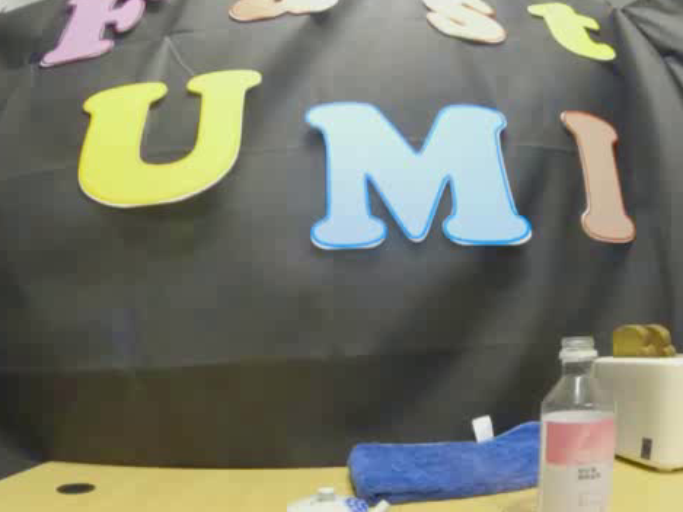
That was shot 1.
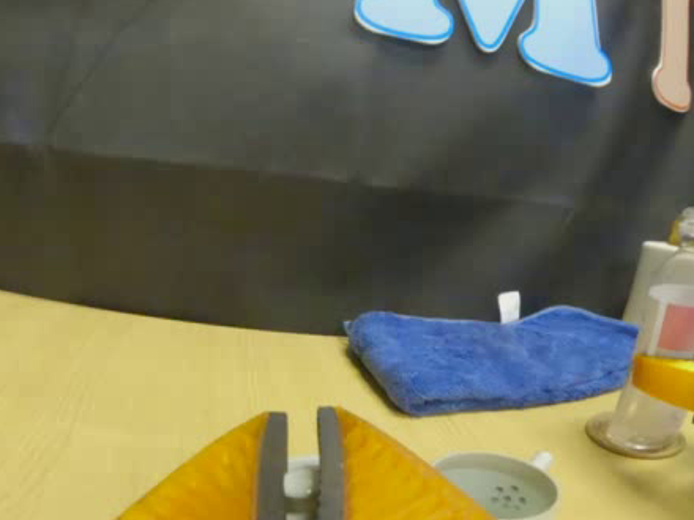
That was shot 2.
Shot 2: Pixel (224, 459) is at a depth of 11.2 cm.
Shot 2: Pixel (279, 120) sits 51.1 cm from the camera.
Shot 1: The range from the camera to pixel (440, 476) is 50.0 cm.
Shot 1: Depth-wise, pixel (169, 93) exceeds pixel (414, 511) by 41.6 cm.
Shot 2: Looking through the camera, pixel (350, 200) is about 55.2 cm away.
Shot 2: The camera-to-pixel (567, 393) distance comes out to 44.8 cm.
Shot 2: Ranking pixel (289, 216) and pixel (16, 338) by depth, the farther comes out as pixel (289, 216).
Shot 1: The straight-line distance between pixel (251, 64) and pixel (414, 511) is 93.9 cm.
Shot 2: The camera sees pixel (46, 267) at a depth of 48.1 cm.
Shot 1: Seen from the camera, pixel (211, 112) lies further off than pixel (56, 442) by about 19.3 cm.
